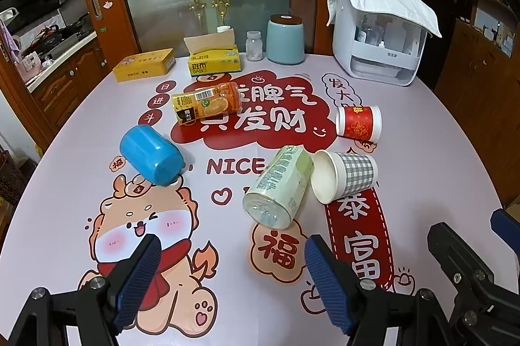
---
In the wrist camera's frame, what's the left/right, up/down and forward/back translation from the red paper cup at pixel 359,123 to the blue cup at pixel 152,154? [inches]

13.1 inches left, 2.4 inches down, 0.7 inches back

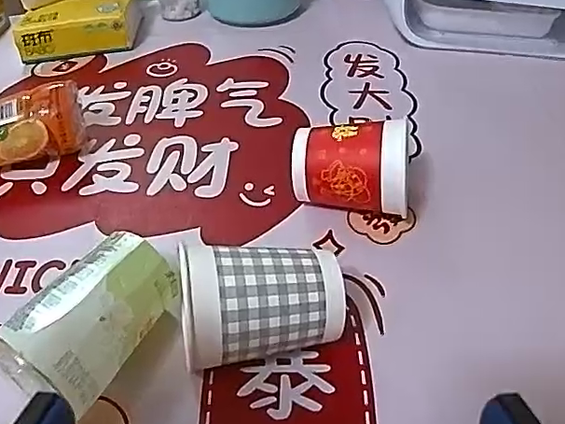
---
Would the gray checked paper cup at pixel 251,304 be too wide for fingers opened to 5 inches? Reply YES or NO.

NO

